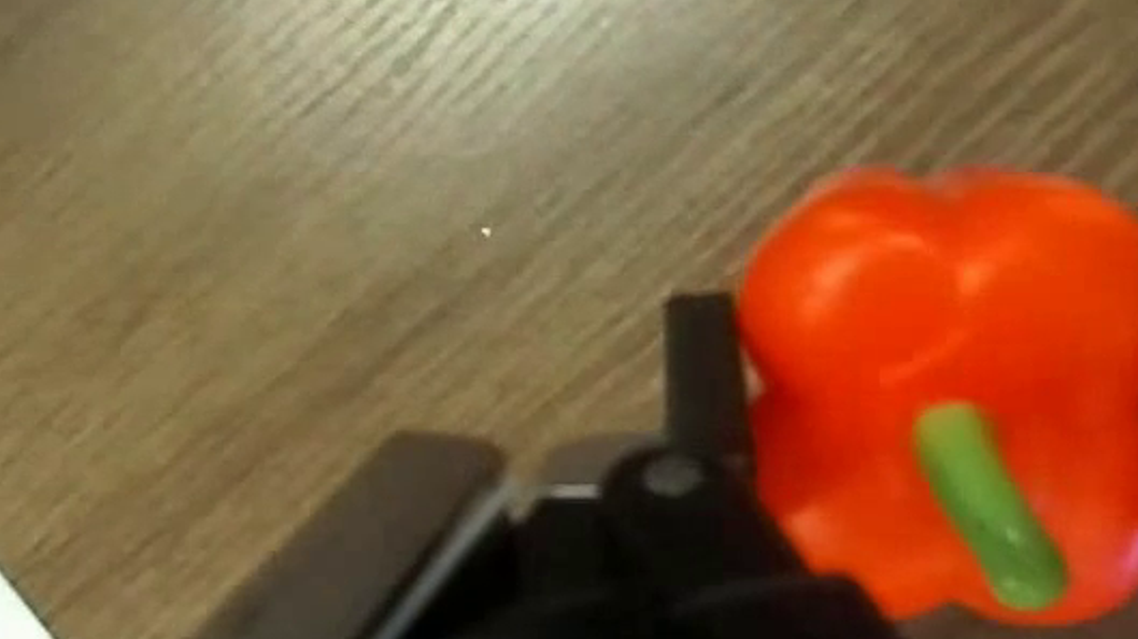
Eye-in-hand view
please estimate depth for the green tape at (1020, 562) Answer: Roughly 14.4cm from the viewpoint.
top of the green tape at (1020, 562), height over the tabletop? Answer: It reaches 7.9cm.
